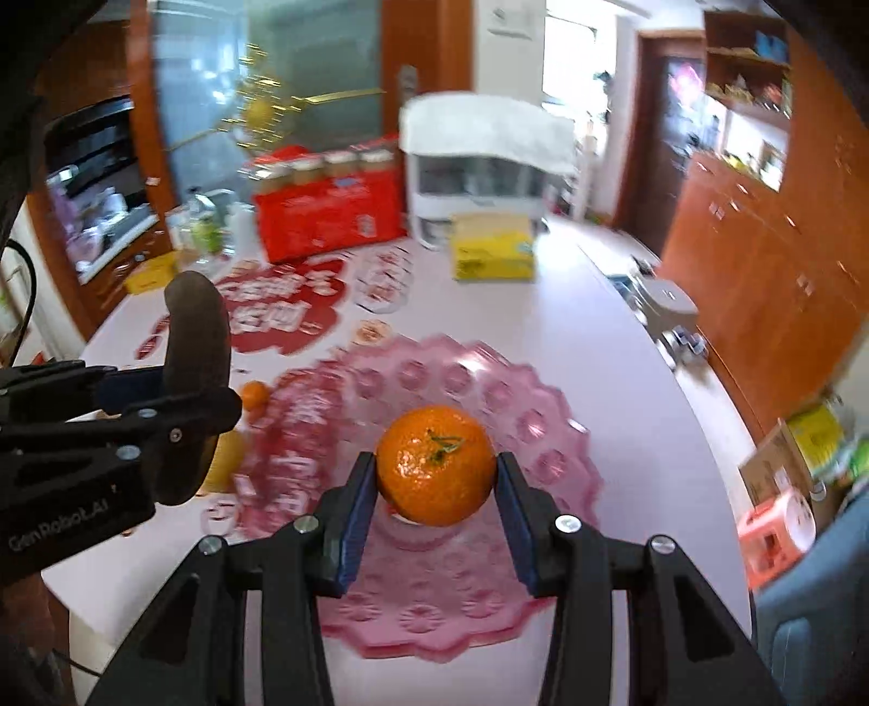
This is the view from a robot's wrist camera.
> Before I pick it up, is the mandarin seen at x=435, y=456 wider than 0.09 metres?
no
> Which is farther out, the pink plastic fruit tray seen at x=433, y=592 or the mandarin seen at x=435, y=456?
That would be the pink plastic fruit tray.
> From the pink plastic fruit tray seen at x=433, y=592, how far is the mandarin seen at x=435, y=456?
About 6.3 inches.
